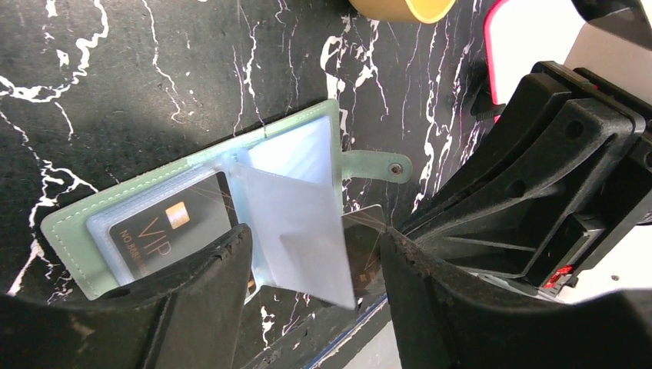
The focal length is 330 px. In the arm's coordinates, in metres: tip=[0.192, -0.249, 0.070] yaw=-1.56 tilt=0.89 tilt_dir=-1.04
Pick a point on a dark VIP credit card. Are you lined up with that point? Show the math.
Dark VIP credit card: at (166, 232)
Where the gripper would land if lowered straight down: (273, 204)
Gap right in the picture ≈ -0.048 m
Gap up in the picture ≈ 0.001 m
Picture right, in the arm's axes = (cos(yaw), sin(yaw)) = (cos(-1.56), sin(-1.56)) = (0.011, -1.000)
Picture up, in the arm's axes = (-sin(yaw), cos(yaw)) = (1.000, 0.011)
Move = gap right · picture right + gap up · picture up = -0.048 · (0.011, -1.000) + 0.001 · (1.000, 0.011) = (0.000, 0.048) m
Goal = tip + move = (0.192, -0.249) + (0.000, 0.048) = (0.192, -0.201) m
Length of the move = √(0.000² + 0.048²) = 0.048 m
Lined up (within 0.02 m)? 0.048 ≥ 0.02, so no
